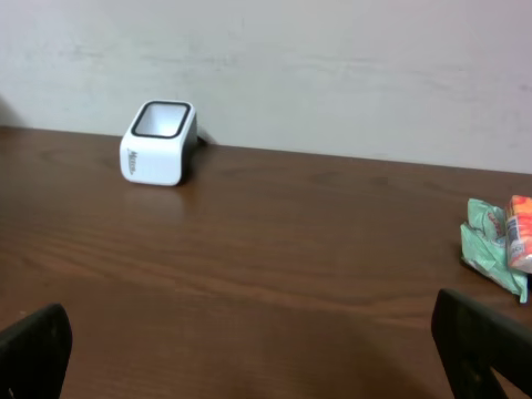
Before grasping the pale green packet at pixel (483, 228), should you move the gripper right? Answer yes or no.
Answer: yes
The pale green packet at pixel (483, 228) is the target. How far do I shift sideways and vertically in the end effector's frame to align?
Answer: right 0.253 metres / down 0.115 metres
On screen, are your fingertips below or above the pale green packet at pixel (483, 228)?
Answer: below
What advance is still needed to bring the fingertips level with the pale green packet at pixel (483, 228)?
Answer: 0.260 metres
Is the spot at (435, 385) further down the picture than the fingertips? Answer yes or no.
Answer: yes
